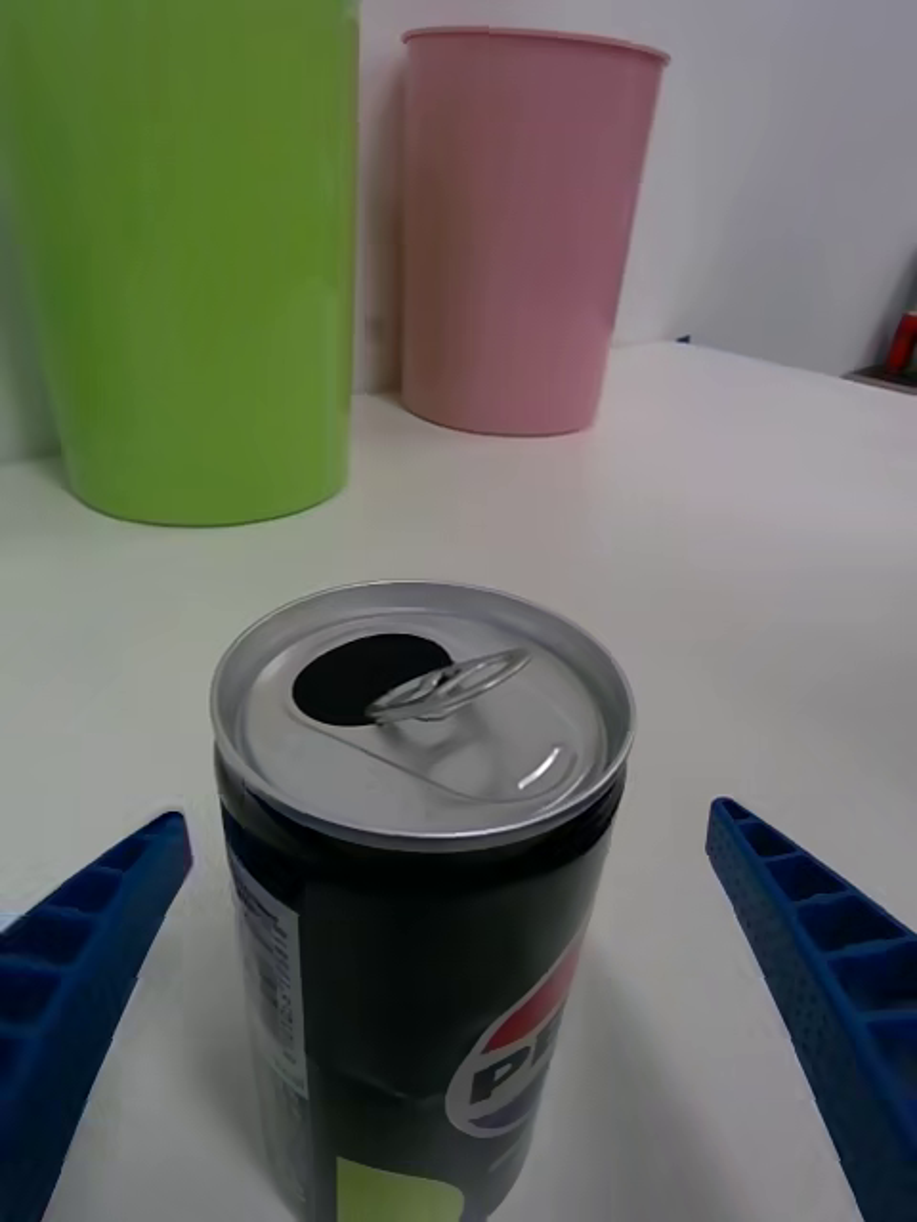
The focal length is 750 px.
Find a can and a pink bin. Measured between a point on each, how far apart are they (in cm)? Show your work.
Can: pixel (425, 881), depth ≈ 7.7 cm
Pink bin: pixel (522, 226), depth ≈ 44.6 cm
Difference across the image ≈ 26.3 cm
Depth difference = 44.6 - 7.7 = 36.9 cm
Total distance = √(difference across the image² + depth difference²) = √(26.3² + 36.9²) = 45.3 cm
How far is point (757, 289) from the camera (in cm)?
90.3
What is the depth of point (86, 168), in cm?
27.9
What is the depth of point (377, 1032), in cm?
9.0
